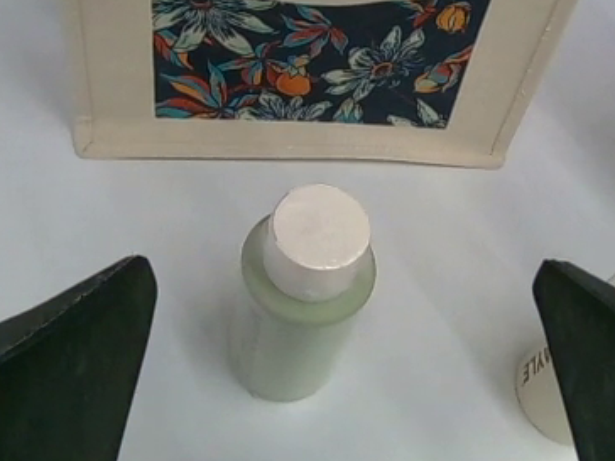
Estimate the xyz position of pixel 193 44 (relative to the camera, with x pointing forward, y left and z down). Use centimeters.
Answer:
(43.8, 7.5, -12.4)

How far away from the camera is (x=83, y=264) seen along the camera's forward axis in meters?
0.447

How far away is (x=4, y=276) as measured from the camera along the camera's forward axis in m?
0.435

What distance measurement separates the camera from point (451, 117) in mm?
516

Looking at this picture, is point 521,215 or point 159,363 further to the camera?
point 521,215

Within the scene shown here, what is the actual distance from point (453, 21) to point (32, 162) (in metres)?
0.313

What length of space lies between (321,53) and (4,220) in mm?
241

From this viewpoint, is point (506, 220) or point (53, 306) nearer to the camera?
point (53, 306)

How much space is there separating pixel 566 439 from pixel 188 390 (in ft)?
0.790

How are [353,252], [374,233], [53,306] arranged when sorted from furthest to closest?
[374,233] > [353,252] > [53,306]

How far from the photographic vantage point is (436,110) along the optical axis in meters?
0.509

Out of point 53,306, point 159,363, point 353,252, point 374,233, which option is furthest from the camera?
point 374,233

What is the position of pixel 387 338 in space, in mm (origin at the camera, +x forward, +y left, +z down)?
(450, -55, 73)

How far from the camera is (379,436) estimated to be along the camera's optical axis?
0.414 meters

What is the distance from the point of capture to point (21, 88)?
20.35 inches

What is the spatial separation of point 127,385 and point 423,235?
0.382 m

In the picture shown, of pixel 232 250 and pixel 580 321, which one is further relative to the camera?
pixel 232 250

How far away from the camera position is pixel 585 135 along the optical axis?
0.581 m

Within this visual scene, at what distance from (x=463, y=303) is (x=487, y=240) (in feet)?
0.201

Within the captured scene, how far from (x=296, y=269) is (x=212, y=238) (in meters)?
0.183

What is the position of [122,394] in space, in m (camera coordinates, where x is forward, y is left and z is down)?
(0.133, 0.036, 0.032)

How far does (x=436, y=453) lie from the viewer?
1.354ft

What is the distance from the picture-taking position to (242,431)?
1.329 feet
